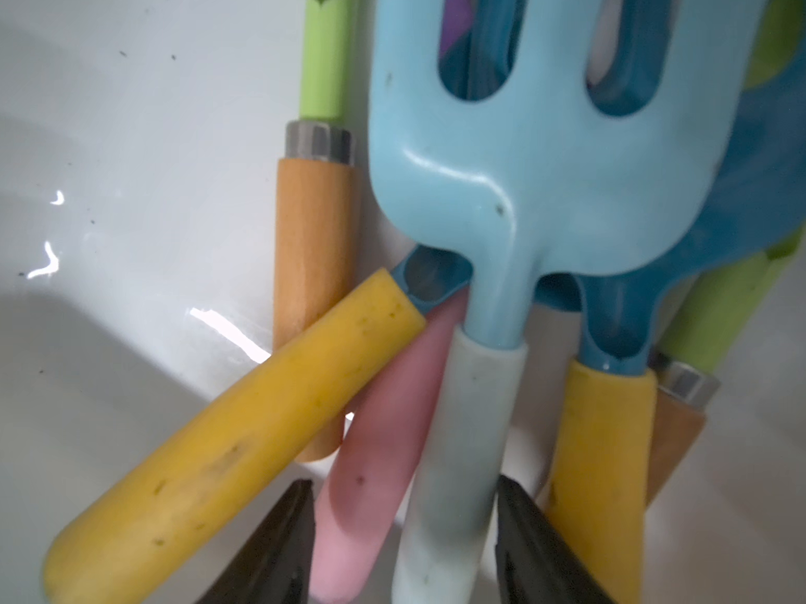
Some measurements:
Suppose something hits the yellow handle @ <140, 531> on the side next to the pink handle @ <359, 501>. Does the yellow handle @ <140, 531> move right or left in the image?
left

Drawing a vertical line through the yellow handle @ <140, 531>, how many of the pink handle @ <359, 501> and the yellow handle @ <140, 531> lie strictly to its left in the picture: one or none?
none

